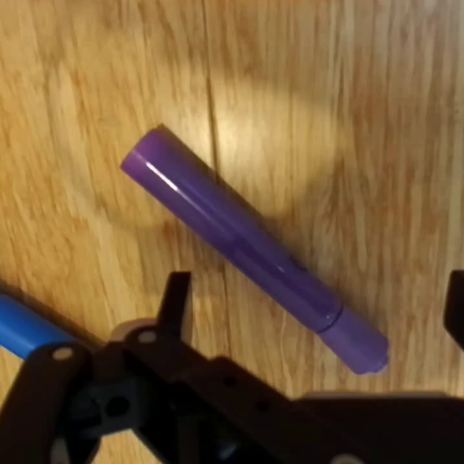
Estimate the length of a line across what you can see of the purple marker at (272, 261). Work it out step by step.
Real size ≈ 12.5 cm
Edges: (137, 143), (387, 361)
Size in pixels = √((387 − 137)² + (361 − 143)²) = 332 px
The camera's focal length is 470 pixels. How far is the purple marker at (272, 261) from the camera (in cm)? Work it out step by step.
Depth = focal length × real size ÷ size in pixels = 470 × 12.5 ÷ 332 = 17.7 cm
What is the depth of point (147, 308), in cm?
19.6
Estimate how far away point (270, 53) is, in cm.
16.6
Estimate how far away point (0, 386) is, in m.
0.206
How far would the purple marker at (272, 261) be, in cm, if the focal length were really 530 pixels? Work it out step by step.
Depth = focal length × real size ÷ size in pixels = 530 × 12.5 ÷ 332 = 20.0 cm
